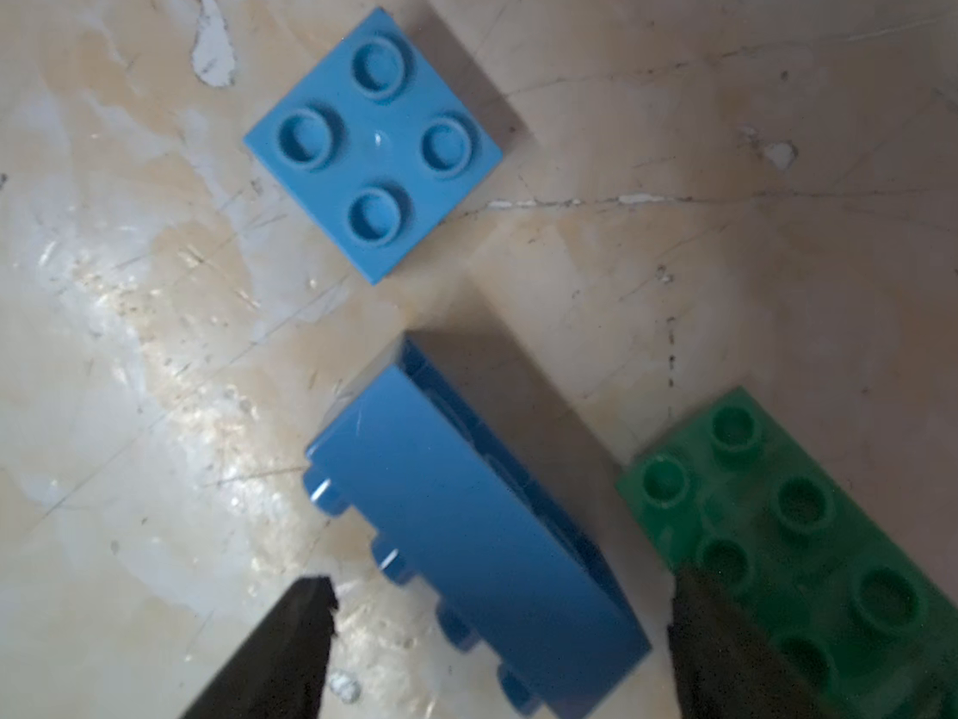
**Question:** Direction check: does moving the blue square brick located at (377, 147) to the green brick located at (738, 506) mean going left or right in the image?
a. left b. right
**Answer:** b

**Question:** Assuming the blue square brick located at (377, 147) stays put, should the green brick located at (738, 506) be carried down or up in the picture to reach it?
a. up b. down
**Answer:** a

